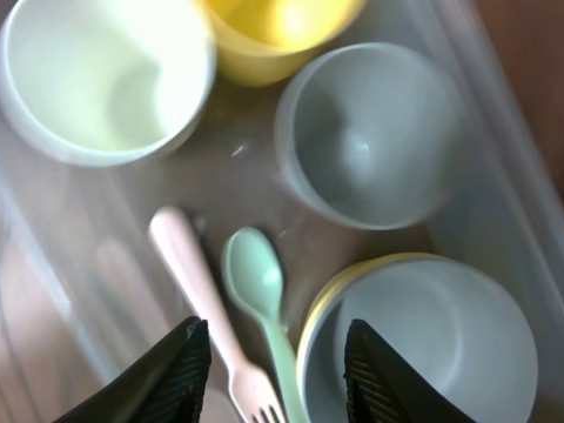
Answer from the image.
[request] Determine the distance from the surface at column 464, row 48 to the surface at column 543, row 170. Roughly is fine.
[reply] 100 mm
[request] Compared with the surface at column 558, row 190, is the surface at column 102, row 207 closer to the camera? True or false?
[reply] true
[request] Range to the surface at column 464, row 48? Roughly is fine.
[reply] 253 mm
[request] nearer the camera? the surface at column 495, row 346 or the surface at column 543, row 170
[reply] the surface at column 495, row 346
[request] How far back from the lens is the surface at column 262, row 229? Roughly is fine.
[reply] 241 mm
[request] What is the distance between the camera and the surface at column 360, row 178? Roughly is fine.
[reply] 247 mm
